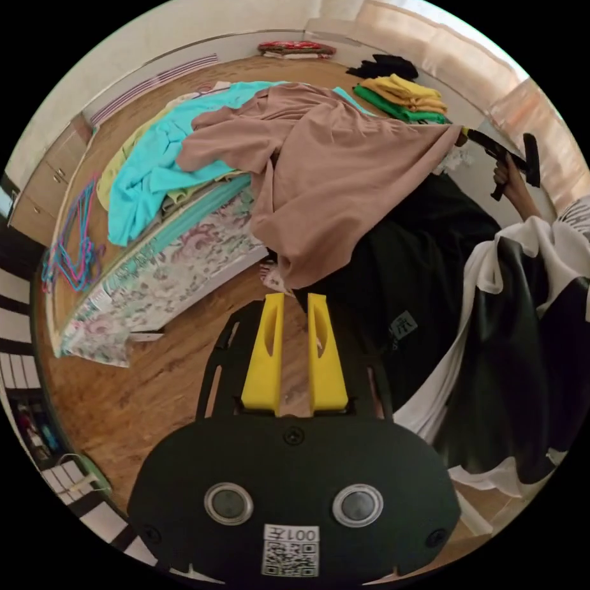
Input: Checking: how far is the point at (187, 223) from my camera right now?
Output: It's roughly 29.7 cm from the lens.
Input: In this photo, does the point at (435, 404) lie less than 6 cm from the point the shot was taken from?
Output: No.
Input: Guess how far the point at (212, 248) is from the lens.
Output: The camera is 42.4 cm from the point at (212, 248).
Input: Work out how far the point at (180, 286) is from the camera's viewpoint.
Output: 44.8 cm from the camera.
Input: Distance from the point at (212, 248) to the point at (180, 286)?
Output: approx 14.5 cm
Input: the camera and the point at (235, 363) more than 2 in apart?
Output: Yes.
